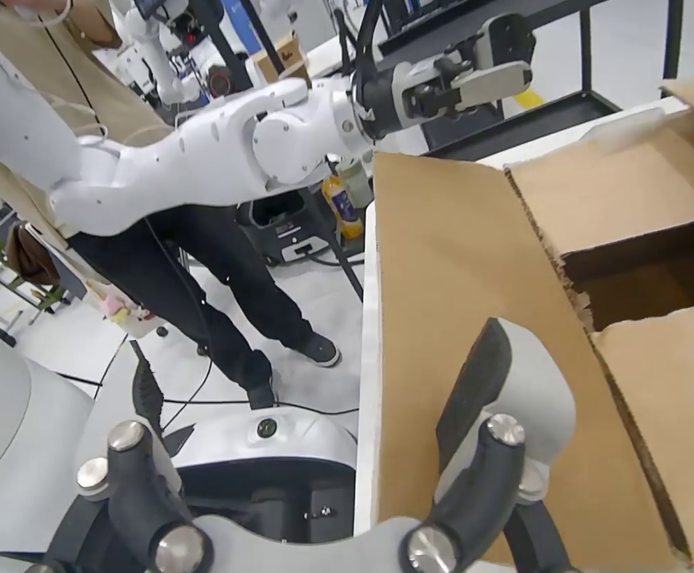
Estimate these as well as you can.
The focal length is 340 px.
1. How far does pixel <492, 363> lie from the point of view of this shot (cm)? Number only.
9.1
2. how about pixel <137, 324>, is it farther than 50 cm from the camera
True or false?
true
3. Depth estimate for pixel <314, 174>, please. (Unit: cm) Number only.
39.6
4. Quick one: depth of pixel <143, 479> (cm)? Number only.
6.5
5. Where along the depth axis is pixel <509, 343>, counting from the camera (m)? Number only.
0.090
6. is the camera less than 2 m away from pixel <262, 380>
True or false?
true
